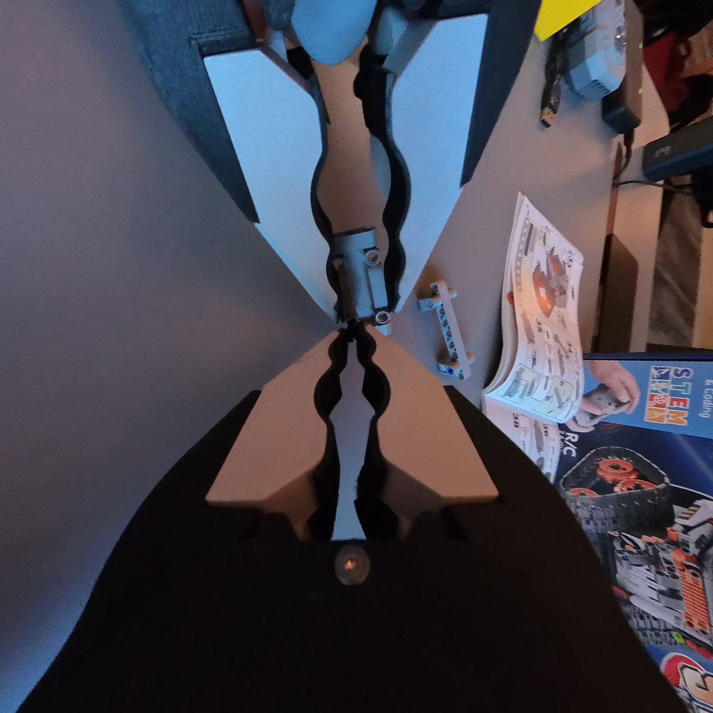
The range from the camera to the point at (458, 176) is 9.9 centimetres.
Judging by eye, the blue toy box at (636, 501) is 23.7 centimetres from the camera.
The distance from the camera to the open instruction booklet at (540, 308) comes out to 27.0 centimetres.
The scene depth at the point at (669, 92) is 187.9 centimetres.
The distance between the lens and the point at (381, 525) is 18.2 centimetres.
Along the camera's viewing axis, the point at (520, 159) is 26.7 centimetres out.
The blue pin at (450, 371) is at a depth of 20.7 centimetres.
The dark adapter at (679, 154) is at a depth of 39.3 centimetres.
